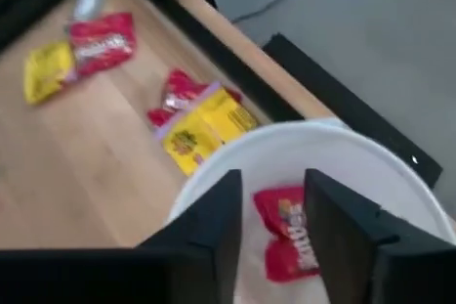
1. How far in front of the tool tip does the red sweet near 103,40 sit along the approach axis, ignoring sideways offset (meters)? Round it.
0.28 meters
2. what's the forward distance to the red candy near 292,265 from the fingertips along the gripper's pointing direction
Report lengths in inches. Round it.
3 inches
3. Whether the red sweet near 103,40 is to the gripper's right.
no
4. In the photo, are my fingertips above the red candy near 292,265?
yes
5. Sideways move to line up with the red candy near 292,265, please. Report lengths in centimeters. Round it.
right 2 centimeters
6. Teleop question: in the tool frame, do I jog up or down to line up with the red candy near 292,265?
down
